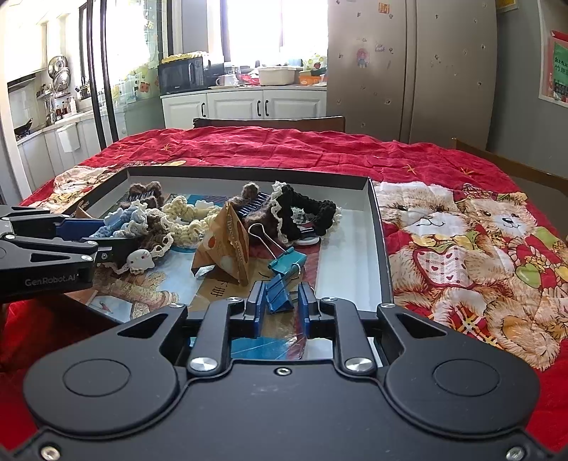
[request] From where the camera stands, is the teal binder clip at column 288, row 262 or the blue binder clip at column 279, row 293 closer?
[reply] blue binder clip
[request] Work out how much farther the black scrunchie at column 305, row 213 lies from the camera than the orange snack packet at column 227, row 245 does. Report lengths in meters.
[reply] 0.059
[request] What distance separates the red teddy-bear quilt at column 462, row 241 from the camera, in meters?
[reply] 0.224
